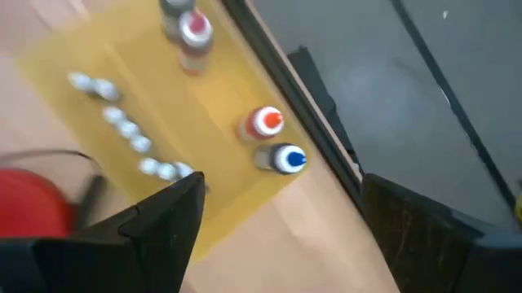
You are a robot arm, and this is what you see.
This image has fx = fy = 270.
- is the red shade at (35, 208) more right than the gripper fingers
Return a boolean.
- false
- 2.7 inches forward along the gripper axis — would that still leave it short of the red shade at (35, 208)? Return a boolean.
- true
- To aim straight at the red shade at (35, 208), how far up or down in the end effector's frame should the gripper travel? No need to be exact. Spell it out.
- four inches down
